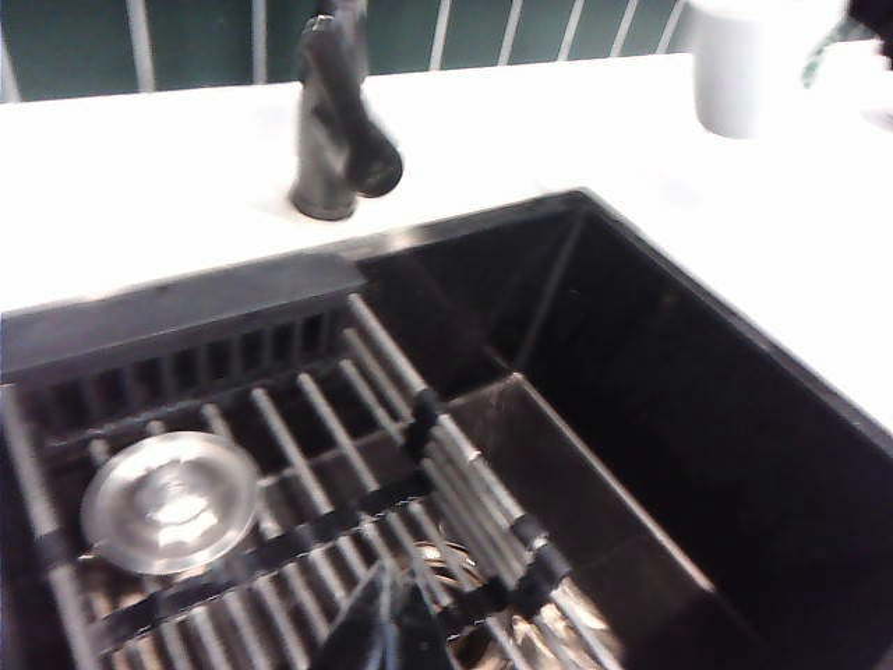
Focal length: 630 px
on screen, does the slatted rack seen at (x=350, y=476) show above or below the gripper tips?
The slatted rack seen at (x=350, y=476) appears above the gripper tips in the shot.
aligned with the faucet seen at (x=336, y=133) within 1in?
nope
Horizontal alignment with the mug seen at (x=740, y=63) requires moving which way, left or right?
Going by the photo, right.
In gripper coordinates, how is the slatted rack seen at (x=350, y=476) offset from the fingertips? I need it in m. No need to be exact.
The gripper should go 0.06m to the left, 0.19m down and 0.25m forward.
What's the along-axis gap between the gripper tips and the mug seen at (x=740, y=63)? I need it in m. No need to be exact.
0.36m along the approach axis.
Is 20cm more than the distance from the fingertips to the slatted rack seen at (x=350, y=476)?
nope
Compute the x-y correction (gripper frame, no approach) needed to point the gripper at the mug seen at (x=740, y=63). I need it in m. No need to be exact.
The in-plane displacement from the gripper axis to the mug seen at (x=740, y=63) amounts to 0.18m to the right and 0.04m up.
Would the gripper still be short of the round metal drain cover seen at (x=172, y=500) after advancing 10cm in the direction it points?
yep
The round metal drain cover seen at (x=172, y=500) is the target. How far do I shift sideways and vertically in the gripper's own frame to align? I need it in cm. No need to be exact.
It's 14cm to the left and 16cm down.
